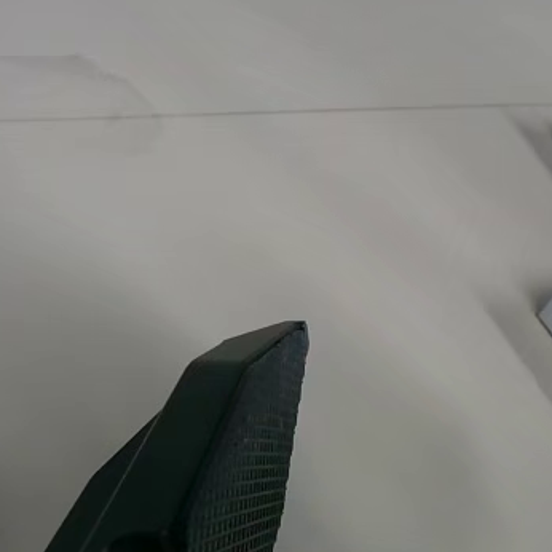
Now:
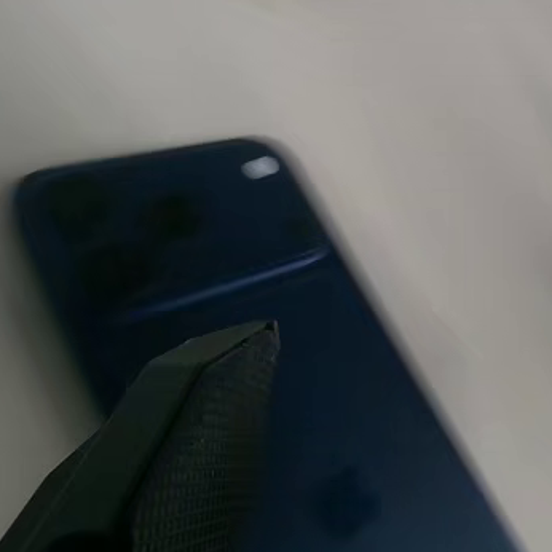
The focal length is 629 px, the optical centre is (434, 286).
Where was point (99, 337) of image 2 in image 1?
out of view
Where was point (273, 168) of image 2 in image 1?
out of view
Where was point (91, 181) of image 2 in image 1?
out of view
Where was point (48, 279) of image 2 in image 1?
out of view
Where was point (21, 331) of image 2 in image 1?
out of view
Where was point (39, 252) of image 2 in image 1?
out of view
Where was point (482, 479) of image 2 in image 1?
out of view
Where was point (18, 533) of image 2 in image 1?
on the gripper
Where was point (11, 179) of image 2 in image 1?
out of view
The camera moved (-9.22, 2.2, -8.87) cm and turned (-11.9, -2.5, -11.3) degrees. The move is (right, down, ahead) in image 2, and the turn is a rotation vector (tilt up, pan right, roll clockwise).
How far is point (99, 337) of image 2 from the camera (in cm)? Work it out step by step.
In image 1: out of view, so can't triangulate
Depth ≈ 13.2 cm
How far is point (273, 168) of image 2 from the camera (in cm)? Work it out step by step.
In image 1: out of view, so can't triangulate
Depth ≈ 18.0 cm
